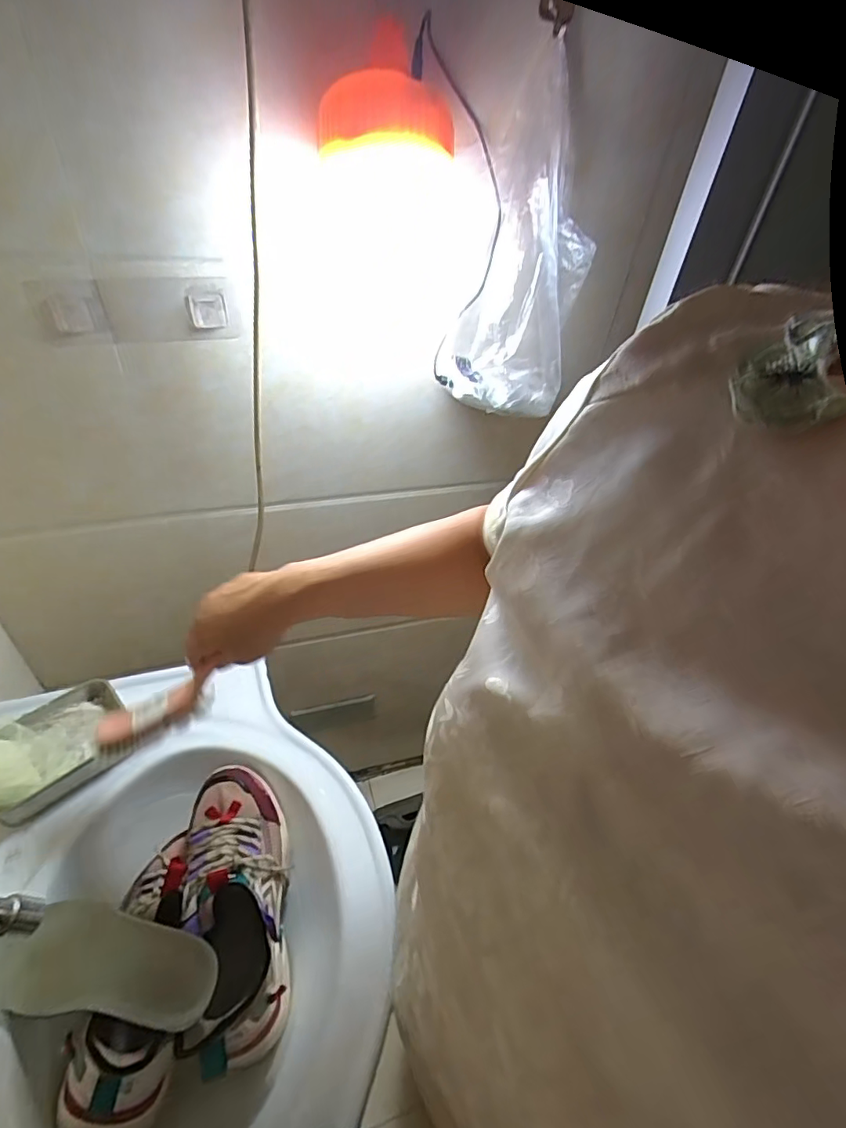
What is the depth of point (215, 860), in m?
0.451
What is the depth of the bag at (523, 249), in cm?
55.3
